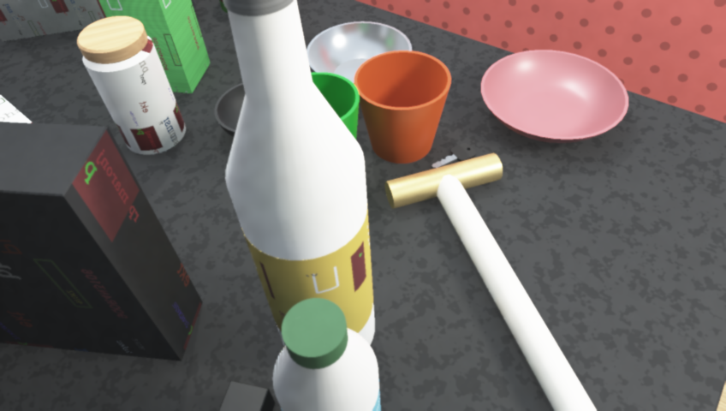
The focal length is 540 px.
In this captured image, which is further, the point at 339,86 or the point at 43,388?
the point at 339,86

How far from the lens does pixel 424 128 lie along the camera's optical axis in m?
0.510

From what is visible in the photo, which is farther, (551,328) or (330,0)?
(330,0)

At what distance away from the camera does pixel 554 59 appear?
24.05 inches

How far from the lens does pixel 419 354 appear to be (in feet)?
1.367

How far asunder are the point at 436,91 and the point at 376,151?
8.6cm

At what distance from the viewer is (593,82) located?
59.2cm

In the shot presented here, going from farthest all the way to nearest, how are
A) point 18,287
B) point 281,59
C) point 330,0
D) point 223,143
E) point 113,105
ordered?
point 330,0, point 223,143, point 113,105, point 18,287, point 281,59

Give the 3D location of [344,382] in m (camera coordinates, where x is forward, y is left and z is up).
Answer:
(0.261, 0.009, -0.086)

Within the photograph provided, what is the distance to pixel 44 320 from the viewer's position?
1.292ft

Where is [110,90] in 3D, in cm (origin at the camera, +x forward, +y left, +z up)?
(50.7, 23.9, 10.9)

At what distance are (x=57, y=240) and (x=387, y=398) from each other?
245 mm

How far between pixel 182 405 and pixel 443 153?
337 millimetres

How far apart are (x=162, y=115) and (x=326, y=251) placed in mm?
331

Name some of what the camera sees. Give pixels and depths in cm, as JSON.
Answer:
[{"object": "bowl", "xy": [554, 96], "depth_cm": 60.3}, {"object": "key", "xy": [457, 155], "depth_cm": 55.1}, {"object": "jar", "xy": [132, 84], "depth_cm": 50.5}]

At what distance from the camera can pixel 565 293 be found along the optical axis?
1.460 ft

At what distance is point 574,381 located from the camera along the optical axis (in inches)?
14.69

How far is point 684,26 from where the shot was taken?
83.3 centimetres
